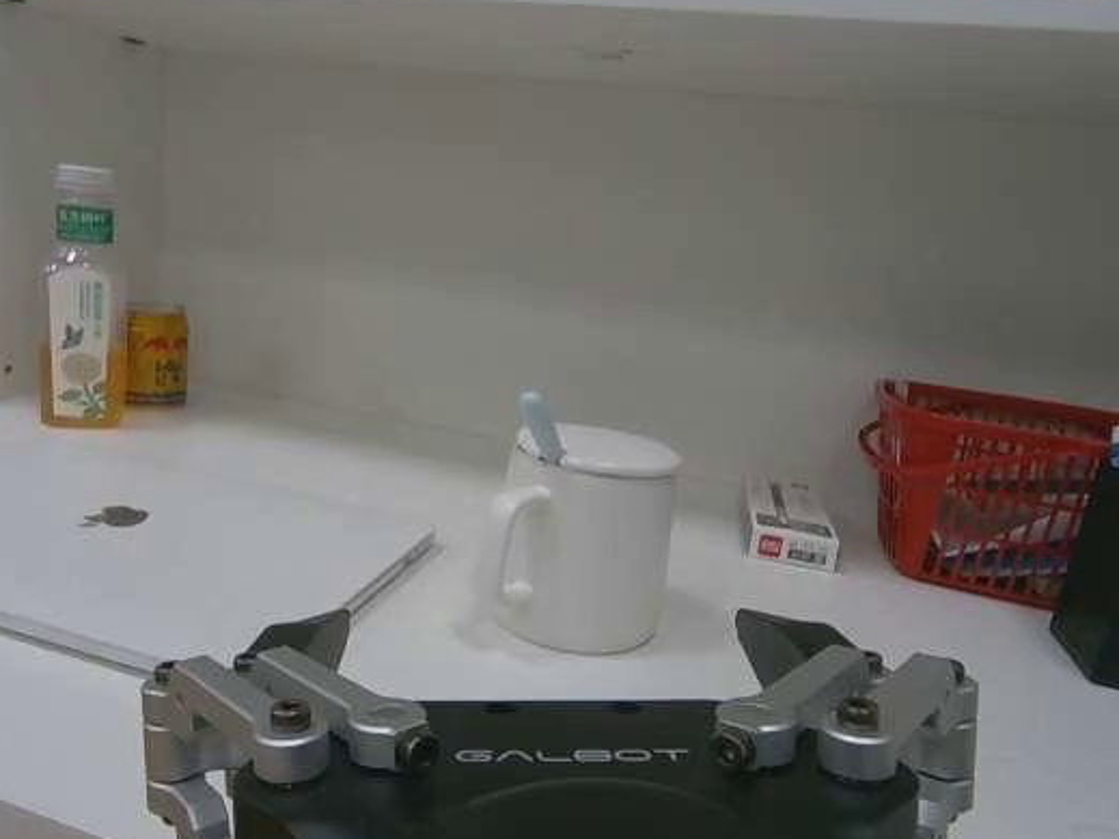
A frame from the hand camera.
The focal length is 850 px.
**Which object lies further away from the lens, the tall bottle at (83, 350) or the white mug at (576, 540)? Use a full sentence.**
Comparing the white mug at (576, 540) and the tall bottle at (83, 350), the more distant object is the tall bottle.

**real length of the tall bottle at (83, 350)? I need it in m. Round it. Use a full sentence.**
The real-world length of the tall bottle at (83, 350) comes to approximately 0.20 meters.

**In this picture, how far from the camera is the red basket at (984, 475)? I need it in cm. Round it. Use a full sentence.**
The red basket at (984, 475) lies at roughly 53 centimeters from the camera.

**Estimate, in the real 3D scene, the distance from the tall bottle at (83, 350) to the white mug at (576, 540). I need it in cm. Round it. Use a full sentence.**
The estimated distance from the white mug at (576, 540) to the tall bottle at (83, 350) is 46 centimeters.

